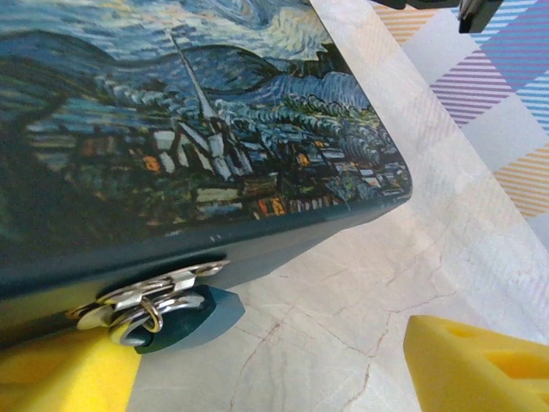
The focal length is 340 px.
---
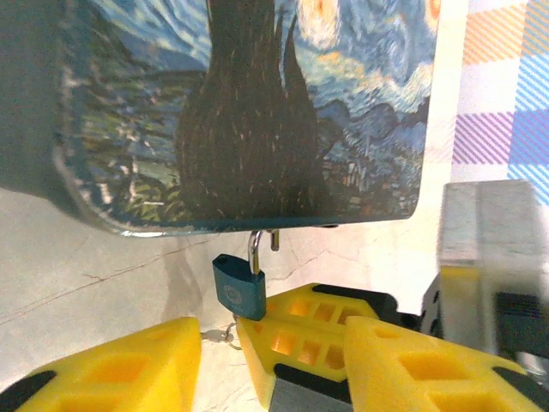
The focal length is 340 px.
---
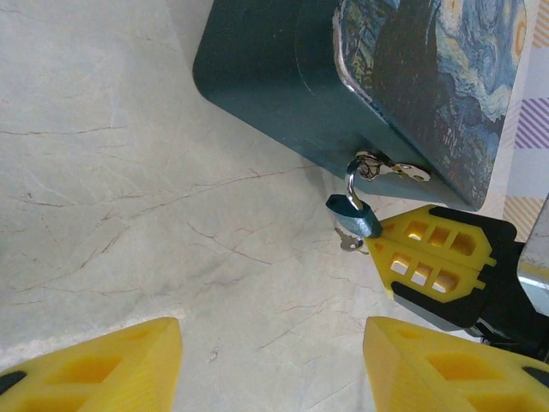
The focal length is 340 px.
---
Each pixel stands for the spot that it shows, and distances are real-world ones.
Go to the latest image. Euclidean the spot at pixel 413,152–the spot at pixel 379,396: 0.09 metres
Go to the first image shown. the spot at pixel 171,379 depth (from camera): 0.11 metres
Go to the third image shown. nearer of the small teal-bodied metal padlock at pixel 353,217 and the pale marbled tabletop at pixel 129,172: the pale marbled tabletop
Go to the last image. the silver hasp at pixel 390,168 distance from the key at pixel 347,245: 0.10 metres
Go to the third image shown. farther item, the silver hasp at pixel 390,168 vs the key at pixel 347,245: the key
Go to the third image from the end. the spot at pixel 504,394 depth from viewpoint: 0.06 metres
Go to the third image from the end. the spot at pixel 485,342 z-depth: 0.07 metres
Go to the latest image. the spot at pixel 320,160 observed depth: 0.19 metres
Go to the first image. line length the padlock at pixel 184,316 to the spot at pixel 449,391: 0.06 metres
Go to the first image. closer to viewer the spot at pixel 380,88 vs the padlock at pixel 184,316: the padlock at pixel 184,316
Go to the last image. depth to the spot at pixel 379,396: 0.08 metres
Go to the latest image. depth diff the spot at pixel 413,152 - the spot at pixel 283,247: -0.06 metres
